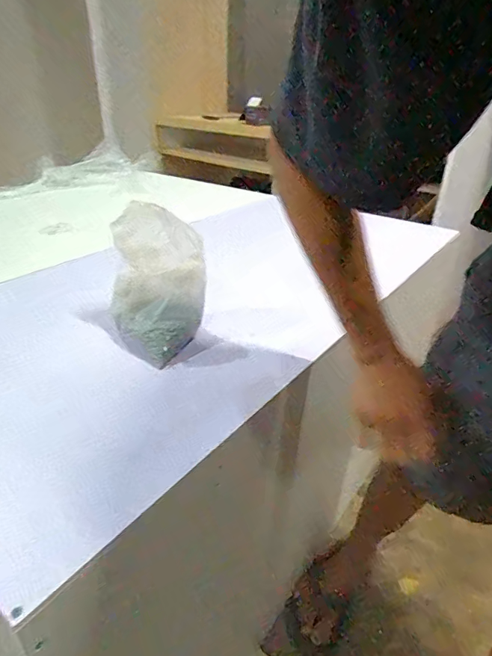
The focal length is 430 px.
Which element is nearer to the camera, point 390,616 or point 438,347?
point 438,347

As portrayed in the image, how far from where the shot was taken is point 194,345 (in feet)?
1.917

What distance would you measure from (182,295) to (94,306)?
12.7 centimetres

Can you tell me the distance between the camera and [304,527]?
967mm

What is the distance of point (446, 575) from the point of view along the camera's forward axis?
92.4 centimetres

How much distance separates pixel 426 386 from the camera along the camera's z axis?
1.474ft

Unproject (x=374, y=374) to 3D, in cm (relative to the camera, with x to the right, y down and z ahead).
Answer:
(14.1, 5.1, 46.9)

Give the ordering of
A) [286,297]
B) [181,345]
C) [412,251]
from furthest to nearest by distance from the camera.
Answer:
[286,297] > [181,345] > [412,251]

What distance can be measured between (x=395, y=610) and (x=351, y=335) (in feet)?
2.399

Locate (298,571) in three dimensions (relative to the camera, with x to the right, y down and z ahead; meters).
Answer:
(0.114, 0.526, 0.919)

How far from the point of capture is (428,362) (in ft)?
1.474

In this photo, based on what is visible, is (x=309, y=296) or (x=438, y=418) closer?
(x=438, y=418)

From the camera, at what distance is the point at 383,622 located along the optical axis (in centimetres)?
86.7

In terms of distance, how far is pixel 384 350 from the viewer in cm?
46.5

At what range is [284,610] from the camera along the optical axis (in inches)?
34.31

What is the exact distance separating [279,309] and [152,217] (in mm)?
279

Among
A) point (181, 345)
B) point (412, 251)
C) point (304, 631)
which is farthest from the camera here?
point (304, 631)

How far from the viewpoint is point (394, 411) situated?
0.458 meters

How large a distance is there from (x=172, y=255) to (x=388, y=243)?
0.284m

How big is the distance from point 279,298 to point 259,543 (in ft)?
1.835

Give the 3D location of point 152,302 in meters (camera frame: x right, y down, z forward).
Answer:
(-0.126, -0.034, 0.574)

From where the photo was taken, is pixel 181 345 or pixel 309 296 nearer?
pixel 181 345

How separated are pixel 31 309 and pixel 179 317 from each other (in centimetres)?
21.6
